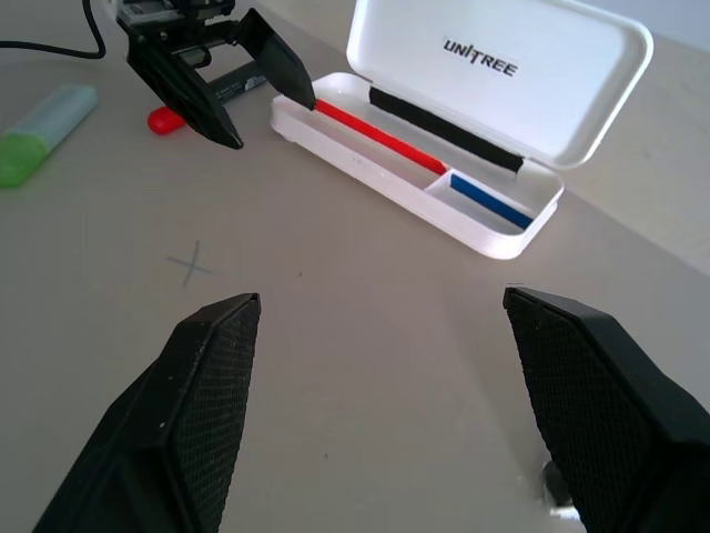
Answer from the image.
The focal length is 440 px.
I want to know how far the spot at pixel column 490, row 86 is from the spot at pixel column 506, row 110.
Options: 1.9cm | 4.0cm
1.9cm
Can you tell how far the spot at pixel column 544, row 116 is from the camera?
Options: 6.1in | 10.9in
10.9in
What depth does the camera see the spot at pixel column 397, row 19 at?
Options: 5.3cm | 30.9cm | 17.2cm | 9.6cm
30.9cm
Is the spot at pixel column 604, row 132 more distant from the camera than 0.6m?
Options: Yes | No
No
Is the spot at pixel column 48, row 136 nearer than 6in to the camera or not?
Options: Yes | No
No
